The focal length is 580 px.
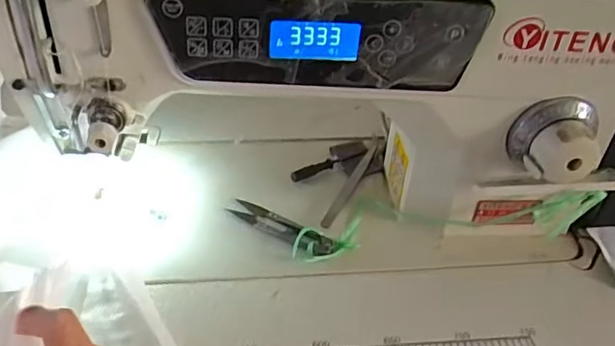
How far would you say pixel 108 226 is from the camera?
0.46 meters

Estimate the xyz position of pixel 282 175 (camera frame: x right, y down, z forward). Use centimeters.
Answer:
(-2.3, 0.2, 52.1)

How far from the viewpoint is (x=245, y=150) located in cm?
54.9

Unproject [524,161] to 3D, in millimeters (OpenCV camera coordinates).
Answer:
(157, -8, 418)

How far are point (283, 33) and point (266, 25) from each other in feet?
0.04

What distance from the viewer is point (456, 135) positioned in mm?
419

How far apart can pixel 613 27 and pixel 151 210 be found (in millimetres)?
366

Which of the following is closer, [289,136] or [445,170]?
[445,170]

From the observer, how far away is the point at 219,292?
0.42 meters

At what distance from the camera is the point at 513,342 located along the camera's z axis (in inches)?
15.80

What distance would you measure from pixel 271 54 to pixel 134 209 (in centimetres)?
19.4

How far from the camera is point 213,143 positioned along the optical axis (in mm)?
557

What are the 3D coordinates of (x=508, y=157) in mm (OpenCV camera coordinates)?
(149, -12, 429)

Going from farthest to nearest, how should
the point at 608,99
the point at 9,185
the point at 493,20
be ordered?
the point at 9,185, the point at 608,99, the point at 493,20

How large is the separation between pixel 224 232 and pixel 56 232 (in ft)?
0.41

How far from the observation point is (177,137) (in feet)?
1.84

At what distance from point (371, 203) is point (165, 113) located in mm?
231

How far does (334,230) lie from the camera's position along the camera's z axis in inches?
18.57

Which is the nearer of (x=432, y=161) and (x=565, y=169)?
(x=565, y=169)

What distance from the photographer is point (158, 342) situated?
0.38 metres

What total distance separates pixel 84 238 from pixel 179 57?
17.0 cm

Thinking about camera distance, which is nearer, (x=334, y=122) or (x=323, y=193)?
(x=323, y=193)

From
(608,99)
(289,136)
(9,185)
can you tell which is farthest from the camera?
(289,136)
